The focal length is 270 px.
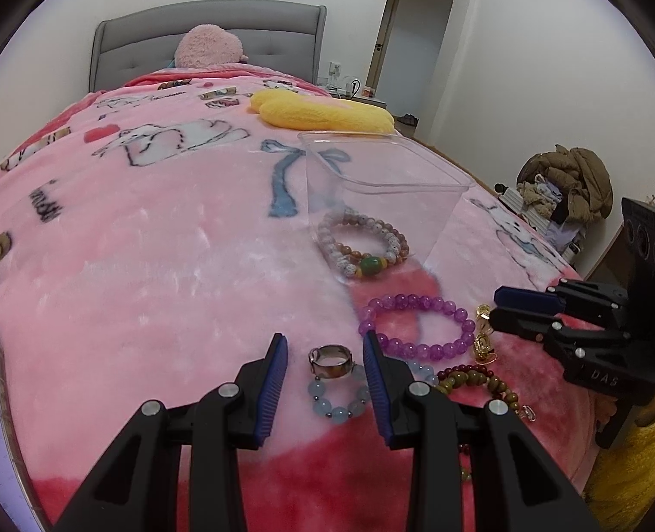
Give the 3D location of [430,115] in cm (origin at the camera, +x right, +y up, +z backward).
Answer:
(106.1, 157.4, -226.8)

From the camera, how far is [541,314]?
128 millimetres

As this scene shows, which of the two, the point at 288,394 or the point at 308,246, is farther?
the point at 308,246

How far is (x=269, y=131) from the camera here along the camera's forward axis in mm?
385

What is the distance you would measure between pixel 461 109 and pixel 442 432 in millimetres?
2748

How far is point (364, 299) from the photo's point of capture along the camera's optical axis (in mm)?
160

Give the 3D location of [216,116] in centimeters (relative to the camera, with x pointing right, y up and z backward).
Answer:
(-21.9, 30.1, -43.4)

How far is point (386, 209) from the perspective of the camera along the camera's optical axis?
0.139 m

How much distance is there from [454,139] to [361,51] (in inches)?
47.54

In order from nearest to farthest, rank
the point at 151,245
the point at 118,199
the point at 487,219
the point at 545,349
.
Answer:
the point at 545,349
the point at 151,245
the point at 118,199
the point at 487,219

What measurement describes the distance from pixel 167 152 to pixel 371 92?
1818 mm

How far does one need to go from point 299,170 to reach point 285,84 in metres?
1.144

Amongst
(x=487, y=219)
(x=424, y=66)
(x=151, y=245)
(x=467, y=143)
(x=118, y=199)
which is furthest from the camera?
(x=424, y=66)

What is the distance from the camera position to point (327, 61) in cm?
154.2

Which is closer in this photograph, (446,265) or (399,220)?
(399,220)

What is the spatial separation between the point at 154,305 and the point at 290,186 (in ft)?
0.563

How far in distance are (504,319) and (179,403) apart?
19.3 cm

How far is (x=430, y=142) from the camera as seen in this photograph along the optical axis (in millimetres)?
2405

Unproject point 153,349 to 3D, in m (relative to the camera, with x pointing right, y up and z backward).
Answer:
(-0.086, -0.040, -0.105)

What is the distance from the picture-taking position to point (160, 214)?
0.597 feet

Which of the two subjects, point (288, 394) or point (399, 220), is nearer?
point (288, 394)

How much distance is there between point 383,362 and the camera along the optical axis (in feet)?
0.302

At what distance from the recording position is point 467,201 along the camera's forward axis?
12.46 inches
